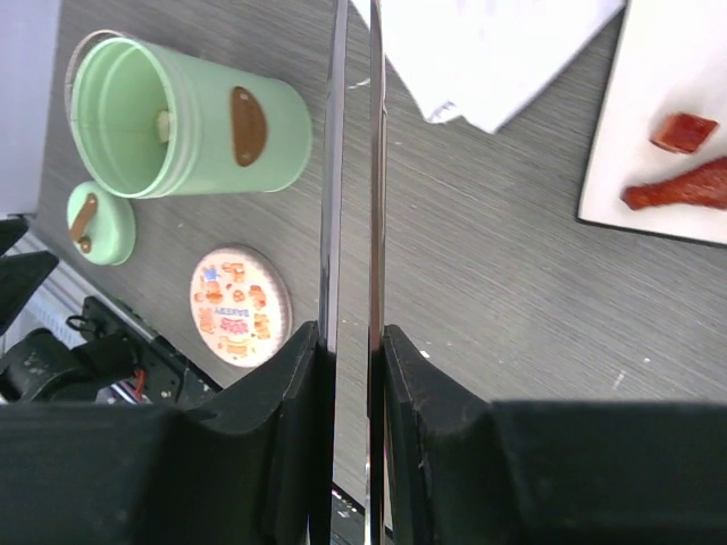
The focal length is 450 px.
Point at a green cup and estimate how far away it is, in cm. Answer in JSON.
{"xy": [152, 93], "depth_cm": 36.1}
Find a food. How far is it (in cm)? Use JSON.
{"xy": [683, 133], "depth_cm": 25.1}
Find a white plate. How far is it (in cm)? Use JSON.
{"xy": [670, 68], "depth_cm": 27.0}
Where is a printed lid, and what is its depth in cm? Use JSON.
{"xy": [239, 294], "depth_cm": 47.3}
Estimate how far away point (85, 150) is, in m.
0.328
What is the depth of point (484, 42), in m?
0.313
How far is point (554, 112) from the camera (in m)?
0.315
